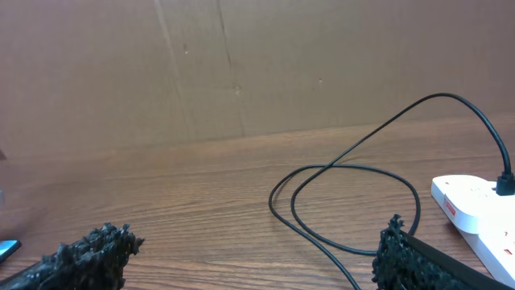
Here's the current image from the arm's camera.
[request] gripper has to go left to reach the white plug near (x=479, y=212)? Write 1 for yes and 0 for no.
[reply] 0
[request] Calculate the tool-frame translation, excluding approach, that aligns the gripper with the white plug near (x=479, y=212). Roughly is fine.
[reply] You'd move 22 cm right and 9 cm down.
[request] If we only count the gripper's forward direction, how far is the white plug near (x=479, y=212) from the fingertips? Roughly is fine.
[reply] 13 cm or so.
